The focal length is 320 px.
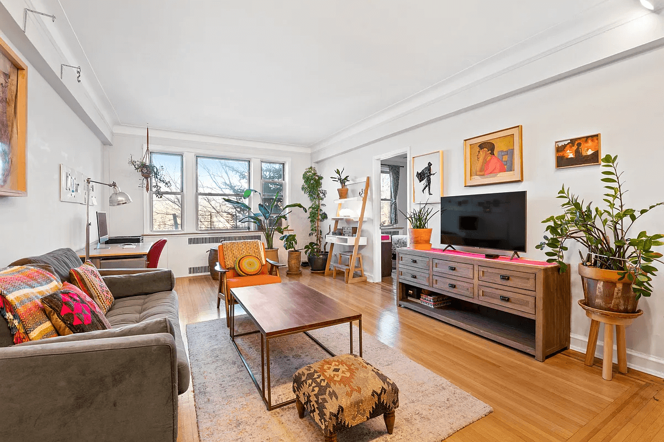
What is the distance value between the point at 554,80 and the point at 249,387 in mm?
3571

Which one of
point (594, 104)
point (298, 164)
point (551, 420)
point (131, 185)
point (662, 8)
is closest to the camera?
point (551, 420)

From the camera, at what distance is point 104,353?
1195 millimetres

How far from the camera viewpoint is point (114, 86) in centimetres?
379

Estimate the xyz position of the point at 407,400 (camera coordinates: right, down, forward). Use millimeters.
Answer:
(476, 1131, 2004)

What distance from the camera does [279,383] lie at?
2207 millimetres

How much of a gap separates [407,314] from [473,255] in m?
1.03

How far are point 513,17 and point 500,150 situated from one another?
124 centimetres

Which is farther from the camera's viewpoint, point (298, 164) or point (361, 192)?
point (298, 164)

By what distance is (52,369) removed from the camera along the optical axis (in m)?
1.14

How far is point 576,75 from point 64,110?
16.1 feet

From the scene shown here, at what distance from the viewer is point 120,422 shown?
3.97 ft

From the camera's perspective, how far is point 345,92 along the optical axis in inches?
157

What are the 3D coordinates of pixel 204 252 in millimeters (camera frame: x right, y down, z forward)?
(-2395, 595, 5949)

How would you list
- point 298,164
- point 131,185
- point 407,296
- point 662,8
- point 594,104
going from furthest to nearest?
1. point 298,164
2. point 131,185
3. point 407,296
4. point 594,104
5. point 662,8

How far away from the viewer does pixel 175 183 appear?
597cm

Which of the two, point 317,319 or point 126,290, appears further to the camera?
point 126,290

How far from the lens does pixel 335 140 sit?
6.07m

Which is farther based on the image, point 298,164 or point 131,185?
point 298,164

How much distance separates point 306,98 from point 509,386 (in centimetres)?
374

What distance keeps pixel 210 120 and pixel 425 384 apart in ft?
15.7

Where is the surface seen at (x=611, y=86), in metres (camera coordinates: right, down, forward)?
(2.23, -1.07, 2.54)

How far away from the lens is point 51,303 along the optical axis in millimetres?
1502
